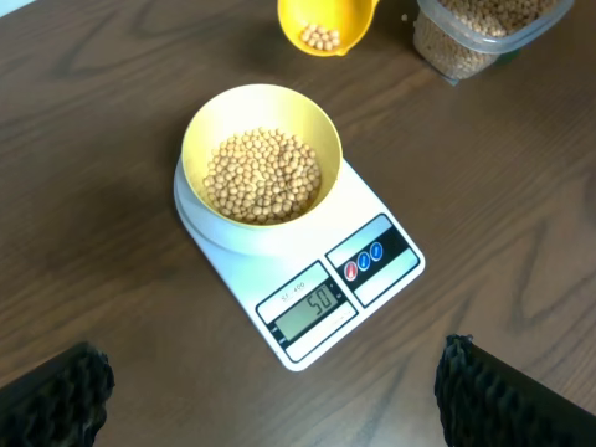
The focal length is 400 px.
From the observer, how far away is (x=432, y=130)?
16.70 inches

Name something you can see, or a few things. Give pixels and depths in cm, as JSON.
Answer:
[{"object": "pale yellow bowl", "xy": [201, 137], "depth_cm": 31.7}, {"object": "white scale", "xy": [373, 292], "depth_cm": 34.5}]

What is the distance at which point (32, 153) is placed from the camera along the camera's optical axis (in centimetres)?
36.9

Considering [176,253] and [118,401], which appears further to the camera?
[176,253]

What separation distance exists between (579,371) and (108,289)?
0.41m

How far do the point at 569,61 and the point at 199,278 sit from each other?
1.577 ft

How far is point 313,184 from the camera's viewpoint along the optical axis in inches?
12.78

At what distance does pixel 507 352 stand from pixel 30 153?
469 mm

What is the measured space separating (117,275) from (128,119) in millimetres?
157

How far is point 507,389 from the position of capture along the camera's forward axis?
7.7 cm

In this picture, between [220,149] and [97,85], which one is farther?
[97,85]

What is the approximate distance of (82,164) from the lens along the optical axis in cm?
37.0

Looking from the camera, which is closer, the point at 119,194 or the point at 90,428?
the point at 90,428

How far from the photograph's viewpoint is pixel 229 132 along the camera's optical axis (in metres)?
0.34

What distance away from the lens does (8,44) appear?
40.7cm

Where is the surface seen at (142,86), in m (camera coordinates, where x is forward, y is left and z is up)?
(0.406, 0.161, 0.141)

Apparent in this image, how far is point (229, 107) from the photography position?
0.32m

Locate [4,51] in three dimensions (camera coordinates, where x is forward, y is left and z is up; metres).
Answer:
(0.404, 0.308, 0.181)
